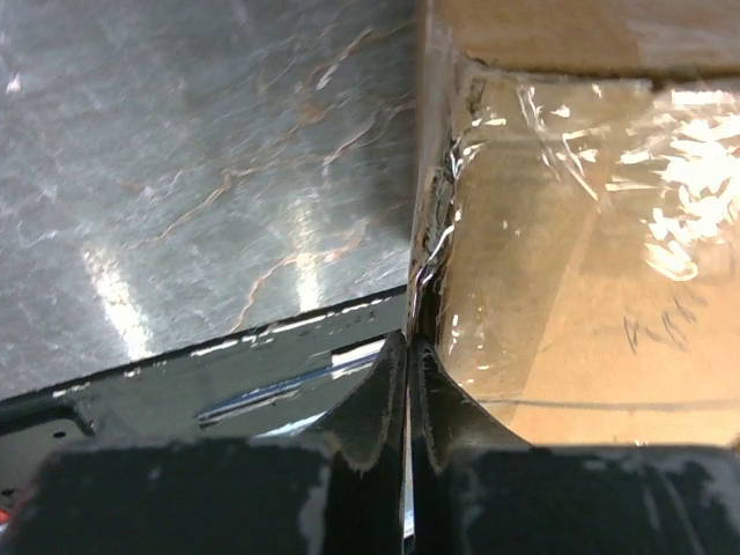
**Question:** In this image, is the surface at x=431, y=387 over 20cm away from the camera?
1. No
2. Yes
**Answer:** 1

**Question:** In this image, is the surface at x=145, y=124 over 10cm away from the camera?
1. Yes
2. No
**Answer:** 1

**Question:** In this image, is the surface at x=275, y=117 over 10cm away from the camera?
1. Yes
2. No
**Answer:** 1

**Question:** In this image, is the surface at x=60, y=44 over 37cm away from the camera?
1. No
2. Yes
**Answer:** 1

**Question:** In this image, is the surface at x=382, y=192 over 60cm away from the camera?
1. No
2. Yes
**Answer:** 1

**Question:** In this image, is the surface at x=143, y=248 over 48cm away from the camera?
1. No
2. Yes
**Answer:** 1

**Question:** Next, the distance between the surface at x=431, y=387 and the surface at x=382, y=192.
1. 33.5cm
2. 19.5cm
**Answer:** 2

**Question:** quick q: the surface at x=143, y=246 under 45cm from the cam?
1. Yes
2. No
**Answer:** 1

